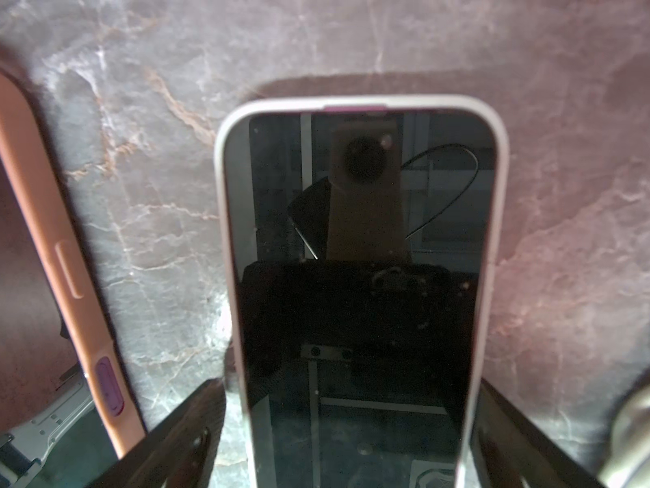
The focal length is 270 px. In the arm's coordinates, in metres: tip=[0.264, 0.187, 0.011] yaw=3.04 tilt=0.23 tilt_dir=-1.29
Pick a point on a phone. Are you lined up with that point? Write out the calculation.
Phone: pixel (361, 187)
Spot straight below the gripper: (340, 396)
Error right in the image ≈ 0.005 m
Error up in the image ≈ 0.067 m
Image right, in the arm's axes = (cos(yaw), sin(yaw)) = (cos(3.04), sin(3.04)) = (-0.995, 0.101)
Image up, in the arm's axes = (-sin(yaw), cos(yaw)) = (-0.101, -0.995)
Move = error right × image right + error up × image up = 0.005 × (-0.995, 0.101) + 0.067 × (-0.101, -0.995) = (-0.012, -0.066) m
Goal = tip + move = (0.264, 0.187) + (-0.012, -0.066) = (0.252, 0.121) m
Length of the move = √((-0.012)² + (-0.066)²) = 0.067 m
Lined up (within 0.02 m)? 0.067 ≥ 0.02, so no
